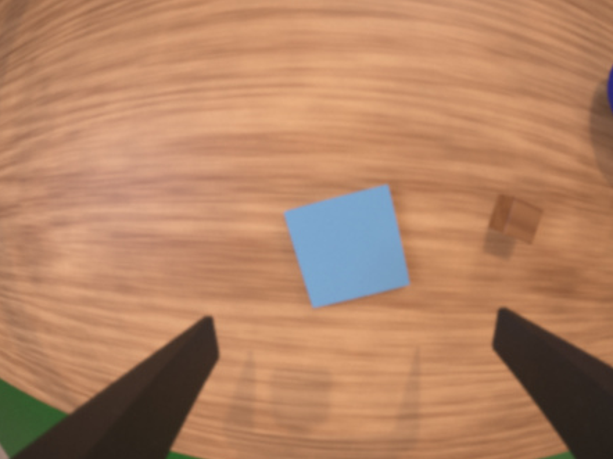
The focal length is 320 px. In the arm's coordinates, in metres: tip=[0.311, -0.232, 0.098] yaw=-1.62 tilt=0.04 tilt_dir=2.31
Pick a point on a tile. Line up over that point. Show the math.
Tile: at (348, 246)
Where the gripper would land: (353, 271)
Offset right in the image ≈ -0.003 m
Offset up in the image ≈ 0.014 m
Image right, in the arm's axes = (cos(yaw), sin(yaw)) = (cos(-1.62), sin(-1.62)) = (-0.049, -0.999)
Image up, in the arm's axes = (-sin(yaw), cos(yaw)) = (0.999, -0.049)
Move = offset right × image right + offset up × image up = -0.003 × (-0.049, -0.999) + 0.014 × (0.999, -0.049) = (0.014, 0.002) m
Target = tip + move = (0.311, -0.232) + (0.014, 0.002) = (0.325, -0.230) m
Distance to move = √(0.014² + 0.002²) = 0.014 m
Lined up before moving (within 0.02 m)? 0.014 < 0.02, so yes
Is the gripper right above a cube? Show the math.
Cube: at (515, 218)
Where the gripper would land: (353, 271)
Offset right in the image ≈ 0.086 m
Offset up in the image ≈ 0.032 m
Image right, in the arm's axes = (cos(yaw), sin(yaw)) = (cos(-1.62), sin(-1.62)) = (-0.049, -0.999)
Image up, in the arm's axes = (-sin(yaw), cos(yaw)) = (0.999, -0.049)
Move = offset right × image right + offset up × image up = 0.086 × (-0.049, -0.999) + 0.032 × (0.999, -0.049) = (0.028, -0.087) m
Target = tip + move = (0.311, -0.232) + (0.028, -0.087) = (0.339, -0.319) m
Distance to move = √(0.028² + (-0.087)²) = 0.091 m
Lined up (within 0.02 m)? 0.091 ≥ 0.02, so no
